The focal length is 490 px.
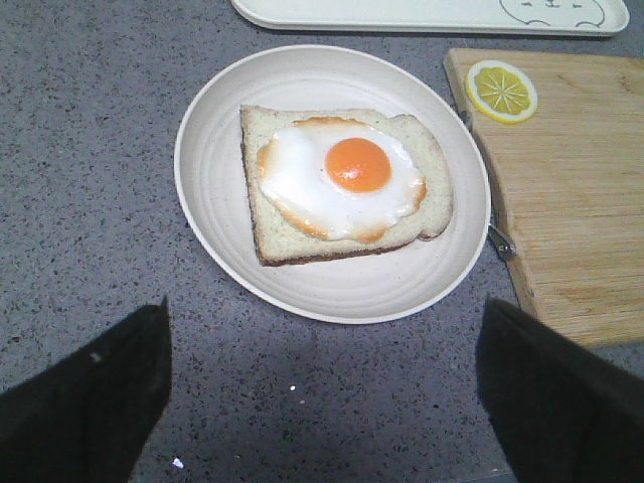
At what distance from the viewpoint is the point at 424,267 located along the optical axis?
0.308 meters

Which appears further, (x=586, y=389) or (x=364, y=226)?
(x=364, y=226)

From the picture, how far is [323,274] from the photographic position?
0.296 m

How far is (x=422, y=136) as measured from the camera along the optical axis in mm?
340

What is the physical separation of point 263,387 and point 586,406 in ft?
0.692

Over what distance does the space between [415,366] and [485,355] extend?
0.641 ft

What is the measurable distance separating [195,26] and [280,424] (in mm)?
282

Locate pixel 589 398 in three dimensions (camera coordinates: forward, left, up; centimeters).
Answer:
(7.2, -3.9, -2.6)

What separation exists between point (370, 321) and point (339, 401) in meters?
0.046

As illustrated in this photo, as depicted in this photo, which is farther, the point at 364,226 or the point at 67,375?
the point at 364,226

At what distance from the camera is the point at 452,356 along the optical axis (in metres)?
0.293

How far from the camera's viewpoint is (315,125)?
31.8cm

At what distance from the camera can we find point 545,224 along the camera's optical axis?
0.337 m

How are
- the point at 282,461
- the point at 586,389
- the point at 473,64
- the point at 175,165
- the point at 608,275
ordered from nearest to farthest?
the point at 586,389, the point at 282,461, the point at 175,165, the point at 608,275, the point at 473,64

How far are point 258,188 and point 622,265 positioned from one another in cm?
25.0

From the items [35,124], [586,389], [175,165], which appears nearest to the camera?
[586,389]

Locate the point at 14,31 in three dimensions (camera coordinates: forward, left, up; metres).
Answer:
(0.331, 0.205, 0.125)

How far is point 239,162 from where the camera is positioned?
0.320 m

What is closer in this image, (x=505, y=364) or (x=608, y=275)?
(x=505, y=364)

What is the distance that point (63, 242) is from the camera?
0.900ft

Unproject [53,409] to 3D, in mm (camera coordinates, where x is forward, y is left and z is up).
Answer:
(68, 37, -26)

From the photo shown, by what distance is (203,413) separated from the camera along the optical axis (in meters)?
0.251

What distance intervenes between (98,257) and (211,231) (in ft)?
0.206
